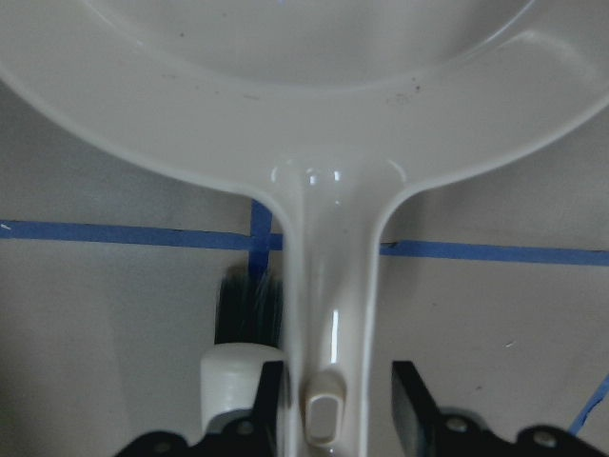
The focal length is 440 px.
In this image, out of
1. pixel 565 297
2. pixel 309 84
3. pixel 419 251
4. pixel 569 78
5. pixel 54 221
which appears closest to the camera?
pixel 569 78

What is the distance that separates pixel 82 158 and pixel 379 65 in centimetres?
12.8

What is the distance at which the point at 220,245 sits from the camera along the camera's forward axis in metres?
0.214

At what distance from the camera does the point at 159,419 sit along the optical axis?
284 millimetres

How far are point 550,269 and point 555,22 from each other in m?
0.135

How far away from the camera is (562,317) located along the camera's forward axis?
260mm

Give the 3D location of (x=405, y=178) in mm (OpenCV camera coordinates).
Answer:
(32, -16, 139)

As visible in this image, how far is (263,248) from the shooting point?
0.711ft

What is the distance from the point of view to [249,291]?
221 millimetres

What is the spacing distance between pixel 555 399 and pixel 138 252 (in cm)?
28.9

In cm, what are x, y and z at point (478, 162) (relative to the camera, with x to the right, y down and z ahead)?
(5.2, -2.0, 13.3)

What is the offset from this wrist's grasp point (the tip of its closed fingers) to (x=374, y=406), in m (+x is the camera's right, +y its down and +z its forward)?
(0.033, 0.059, 0.132)

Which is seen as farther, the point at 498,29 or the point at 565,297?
the point at 565,297

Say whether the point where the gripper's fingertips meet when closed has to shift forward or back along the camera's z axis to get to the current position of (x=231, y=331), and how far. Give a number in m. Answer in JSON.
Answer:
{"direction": "forward", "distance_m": 0.041}

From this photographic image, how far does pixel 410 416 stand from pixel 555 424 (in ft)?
0.845

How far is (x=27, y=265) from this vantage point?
8.38 inches

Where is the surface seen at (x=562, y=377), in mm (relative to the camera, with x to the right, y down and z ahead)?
(170, 98, 292)

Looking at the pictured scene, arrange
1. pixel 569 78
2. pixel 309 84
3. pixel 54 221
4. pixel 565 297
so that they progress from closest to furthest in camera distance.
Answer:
1. pixel 569 78
2. pixel 309 84
3. pixel 54 221
4. pixel 565 297

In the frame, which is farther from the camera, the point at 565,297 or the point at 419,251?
the point at 565,297

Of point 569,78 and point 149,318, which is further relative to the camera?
point 149,318

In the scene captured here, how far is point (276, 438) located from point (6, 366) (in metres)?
0.204

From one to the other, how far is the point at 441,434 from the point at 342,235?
0.222 feet

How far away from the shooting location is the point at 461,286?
0.241 m

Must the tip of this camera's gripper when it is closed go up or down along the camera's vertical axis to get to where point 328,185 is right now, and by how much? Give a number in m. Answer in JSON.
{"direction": "up", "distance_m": 0.073}

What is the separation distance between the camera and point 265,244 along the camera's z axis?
0.215 metres

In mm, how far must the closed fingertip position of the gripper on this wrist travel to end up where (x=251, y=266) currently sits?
83

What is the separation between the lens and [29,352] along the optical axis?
0.244 m
